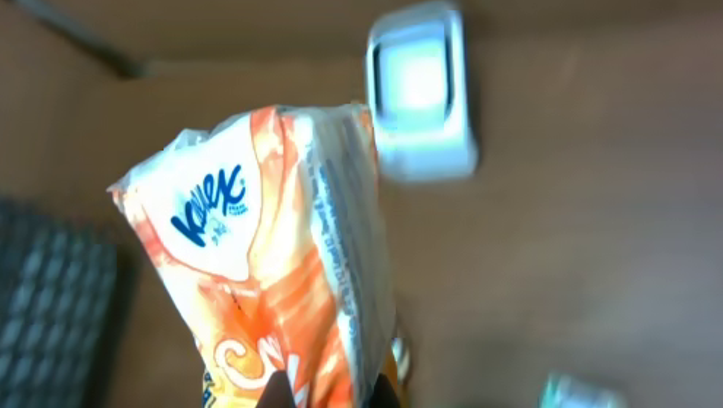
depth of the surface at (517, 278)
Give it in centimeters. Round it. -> Somewhere near 39 centimeters.
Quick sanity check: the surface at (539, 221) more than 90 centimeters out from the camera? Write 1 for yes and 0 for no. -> 0
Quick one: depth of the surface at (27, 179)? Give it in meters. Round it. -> Close to 0.84 meters.
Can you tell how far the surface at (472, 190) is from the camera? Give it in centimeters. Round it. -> Estimated at 44 centimeters.
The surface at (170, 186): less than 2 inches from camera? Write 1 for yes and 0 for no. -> 0
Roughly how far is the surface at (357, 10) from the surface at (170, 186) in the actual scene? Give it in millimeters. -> Looks like 476 millimeters.
